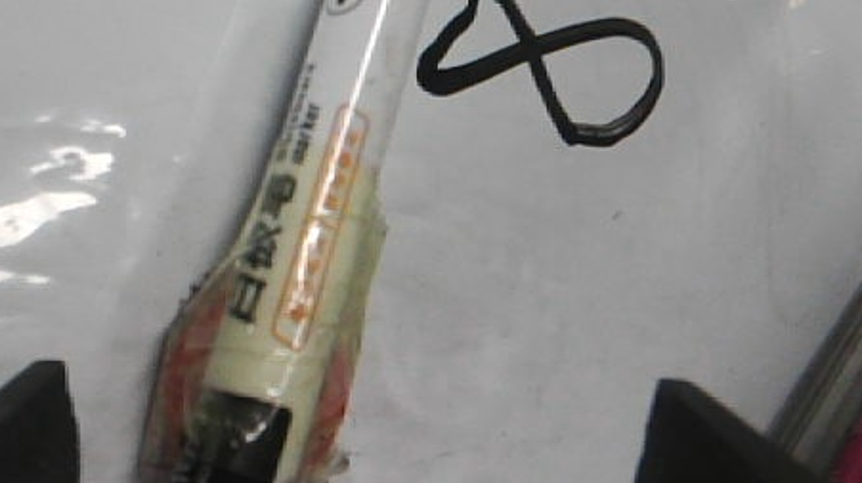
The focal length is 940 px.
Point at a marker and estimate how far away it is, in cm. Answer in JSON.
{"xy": [293, 272], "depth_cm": 12.5}
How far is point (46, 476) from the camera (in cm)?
10.7
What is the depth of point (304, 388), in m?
0.123
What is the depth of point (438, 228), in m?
0.173
